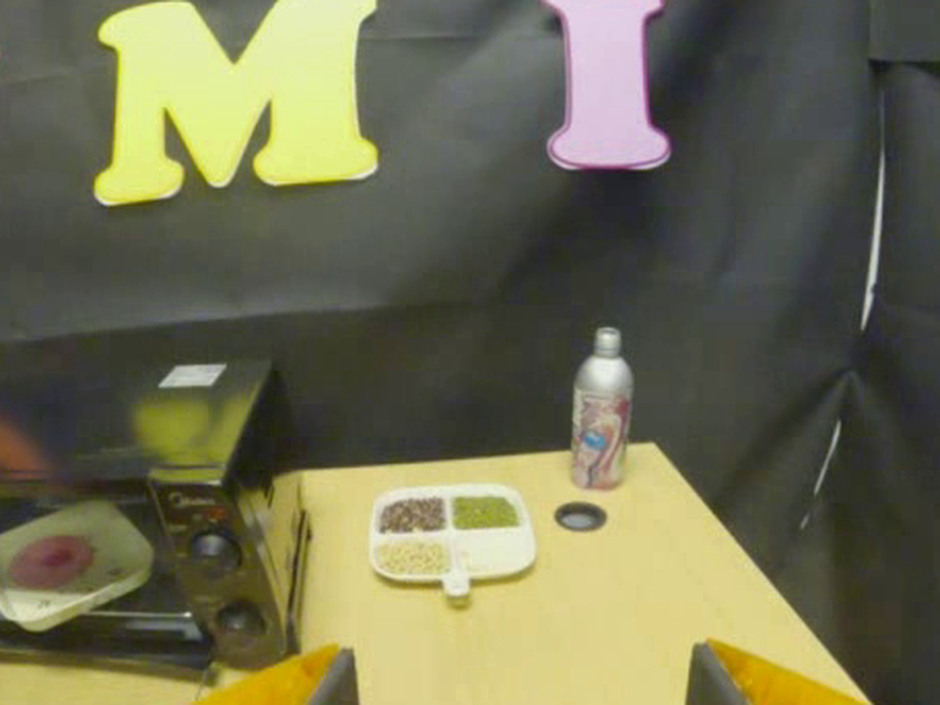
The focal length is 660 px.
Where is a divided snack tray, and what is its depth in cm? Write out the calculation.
Position in the image: (427, 549)
Endpoints: (370, 539), (532, 539)
Span in pixels = 532 - 370 = 162 px
True span ≈ 15.6 cm
Distance = focal length × true span / span in pixels = 660 × 15.6 / 162 = 63.6 cm
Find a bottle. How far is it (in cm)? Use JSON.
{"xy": [600, 400], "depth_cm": 67.7}
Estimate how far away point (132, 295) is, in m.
0.658
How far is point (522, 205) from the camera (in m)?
0.716
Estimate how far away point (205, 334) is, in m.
0.697
